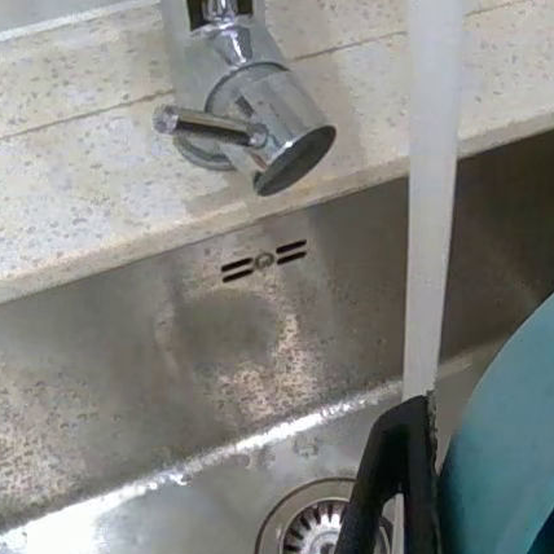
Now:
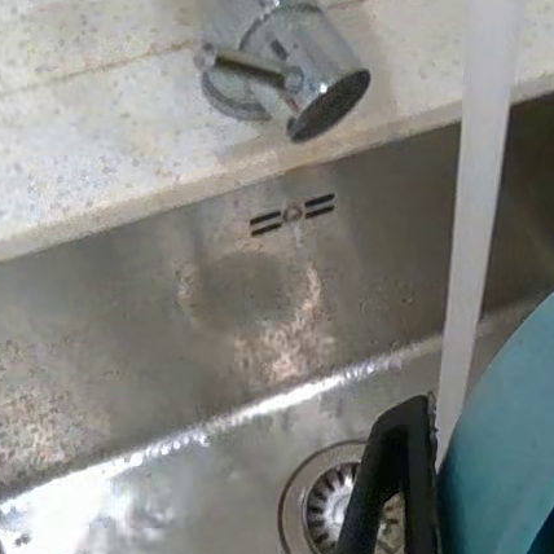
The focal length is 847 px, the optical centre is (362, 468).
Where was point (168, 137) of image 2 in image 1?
[140, 187]
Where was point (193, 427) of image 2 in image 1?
[170, 467]
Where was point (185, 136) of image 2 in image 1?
[156, 186]
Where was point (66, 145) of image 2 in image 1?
[38, 194]
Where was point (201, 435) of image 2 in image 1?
[178, 475]
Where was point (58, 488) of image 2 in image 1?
[35, 529]
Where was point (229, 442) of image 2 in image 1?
[207, 480]
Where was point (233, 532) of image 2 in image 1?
out of view
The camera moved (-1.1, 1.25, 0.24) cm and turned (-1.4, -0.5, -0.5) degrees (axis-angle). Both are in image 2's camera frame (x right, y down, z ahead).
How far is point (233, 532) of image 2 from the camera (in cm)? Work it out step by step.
In image 1: out of view, so can't triangulate
Estimated depth ≈ 55.5 cm
